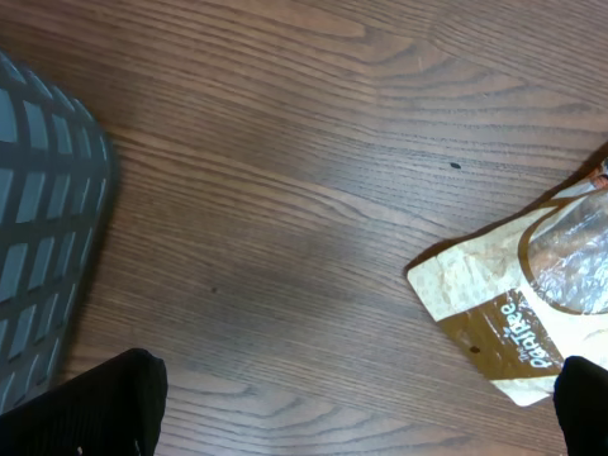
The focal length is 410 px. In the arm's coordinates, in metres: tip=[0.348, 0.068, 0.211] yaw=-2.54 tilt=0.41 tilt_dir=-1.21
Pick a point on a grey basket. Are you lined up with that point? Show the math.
Grey basket: at (33, 162)
Where the gripper would land: (326, 257)
Gap right in the image ≈ -0.135 m
Gap up in the image ≈ 0.058 m
Image right, in the arm's axes = (cos(yaw), sin(yaw)) = (cos(-2.54), sin(-2.54)) = (-0.824, -0.566)
Image up, in the arm's axes = (-sin(yaw), cos(yaw)) = (0.566, -0.824)
Move = gap right · image right + gap up · image up = -0.135 · (-0.824, -0.566) + 0.058 · (0.566, -0.824) = (0.144, 0.029) m
New position = tip + move = (0.348, 0.068) + (0.144, 0.029) = (0.492, 0.097) m
Distance to move = √(0.144² + 0.029²) = 0.147 m
Lined up (within 0.02 m)? 0.147 ≥ 0.02, so no
